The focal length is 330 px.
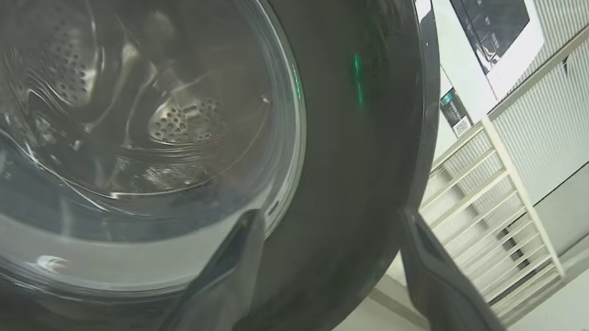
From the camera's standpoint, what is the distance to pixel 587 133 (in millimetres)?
1812

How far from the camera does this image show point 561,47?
1482 mm

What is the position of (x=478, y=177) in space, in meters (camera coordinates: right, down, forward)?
(1.055, 0.070, 1.770)

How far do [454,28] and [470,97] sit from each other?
0.087 m

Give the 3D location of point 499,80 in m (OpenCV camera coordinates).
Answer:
(0.246, -0.102, 0.374)

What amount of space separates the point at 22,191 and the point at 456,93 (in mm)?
466

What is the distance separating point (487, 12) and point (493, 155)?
64.87 inches

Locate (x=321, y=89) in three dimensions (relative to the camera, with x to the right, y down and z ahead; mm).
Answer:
(24, -64, 286)

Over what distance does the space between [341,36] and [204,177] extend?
0.212 metres

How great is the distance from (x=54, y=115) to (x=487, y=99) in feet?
1.540

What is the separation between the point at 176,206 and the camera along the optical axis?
14.85 inches

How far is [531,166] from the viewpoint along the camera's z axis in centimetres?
183.7

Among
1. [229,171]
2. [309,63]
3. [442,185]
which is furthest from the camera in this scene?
[442,185]

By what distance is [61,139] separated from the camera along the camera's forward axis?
34.9cm

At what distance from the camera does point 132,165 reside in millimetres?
366

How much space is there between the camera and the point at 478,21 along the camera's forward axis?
1.101ft

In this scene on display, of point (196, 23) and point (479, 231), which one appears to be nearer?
point (196, 23)

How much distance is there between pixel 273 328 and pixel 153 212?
182 millimetres

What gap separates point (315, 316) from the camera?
0.297 meters

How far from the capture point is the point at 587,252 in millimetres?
2257

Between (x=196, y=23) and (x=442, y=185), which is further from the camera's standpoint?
(x=442, y=185)

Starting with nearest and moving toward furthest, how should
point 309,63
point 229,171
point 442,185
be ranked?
point 309,63 < point 229,171 < point 442,185
